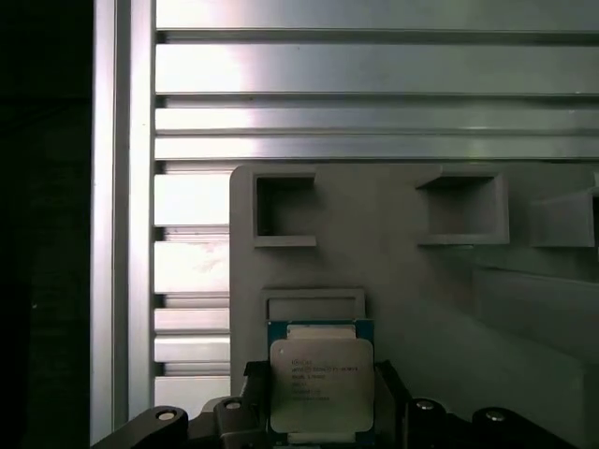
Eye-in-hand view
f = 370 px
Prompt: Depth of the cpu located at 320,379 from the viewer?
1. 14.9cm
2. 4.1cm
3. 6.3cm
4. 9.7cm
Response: 1.

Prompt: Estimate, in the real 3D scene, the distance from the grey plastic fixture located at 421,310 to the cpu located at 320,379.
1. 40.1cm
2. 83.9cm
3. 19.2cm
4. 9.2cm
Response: 4.

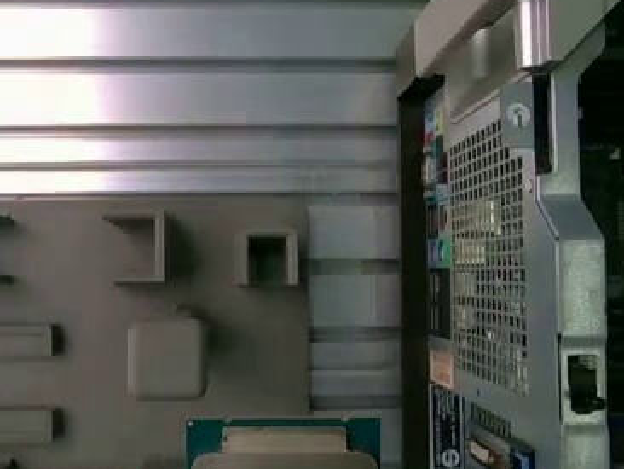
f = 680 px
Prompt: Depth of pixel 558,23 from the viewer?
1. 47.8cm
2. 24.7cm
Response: 2.

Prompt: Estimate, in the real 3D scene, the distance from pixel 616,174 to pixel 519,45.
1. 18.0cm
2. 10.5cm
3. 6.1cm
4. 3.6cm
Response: 1.

